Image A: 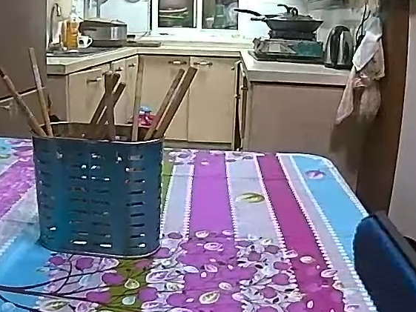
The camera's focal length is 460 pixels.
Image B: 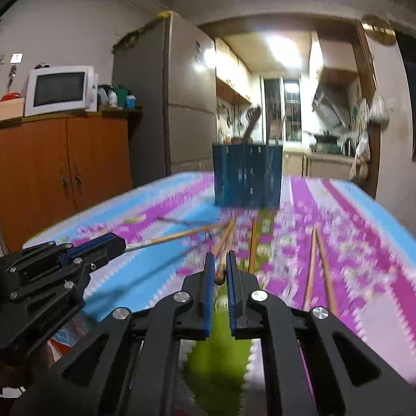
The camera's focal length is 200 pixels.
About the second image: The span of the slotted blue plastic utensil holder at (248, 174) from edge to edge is 0.14 m.
